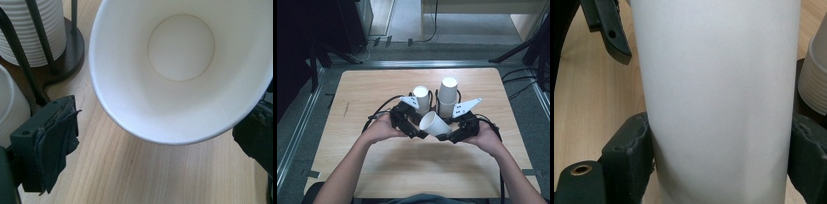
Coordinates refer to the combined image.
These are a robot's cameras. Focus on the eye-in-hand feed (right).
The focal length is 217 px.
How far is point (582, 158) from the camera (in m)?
0.24
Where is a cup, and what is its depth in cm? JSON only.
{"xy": [717, 110], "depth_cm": 6.6}
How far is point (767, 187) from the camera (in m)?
0.08
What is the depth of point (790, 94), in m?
0.07
